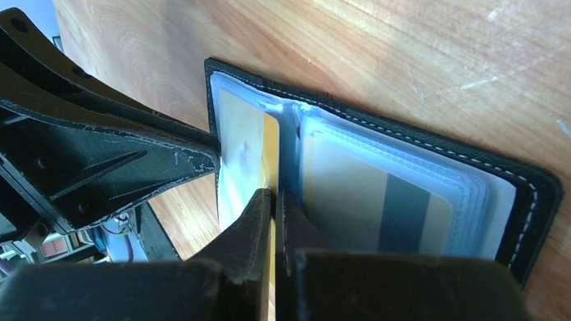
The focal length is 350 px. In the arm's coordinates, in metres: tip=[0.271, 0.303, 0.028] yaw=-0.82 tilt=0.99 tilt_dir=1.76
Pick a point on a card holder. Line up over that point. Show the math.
Card holder: pixel (400, 189)
Where the gripper would land: (288, 185)
Gap right in the picture ~ 0.059 m
Gap up in the picture ~ 0.027 m
Picture right, in the arm's axes = (cos(yaw), sin(yaw)) = (cos(-0.82), sin(-0.82)) = (0.682, -0.731)
Picture up, in the arm's axes = (-sin(yaw), cos(yaw)) = (0.731, 0.682)
Move = gap right * picture right + gap up * picture up = 0.059 * (0.682, -0.731) + 0.027 * (0.731, 0.682) = (0.060, -0.025) m
New position = tip + move = (0.271, 0.303) + (0.060, -0.025) = (0.331, 0.278) m
Distance to move = sqrt(0.060**2 + (-0.025)**2) = 0.065 m
Lined up to begin with (within 0.02 m)? 0.065 >= 0.02, so no
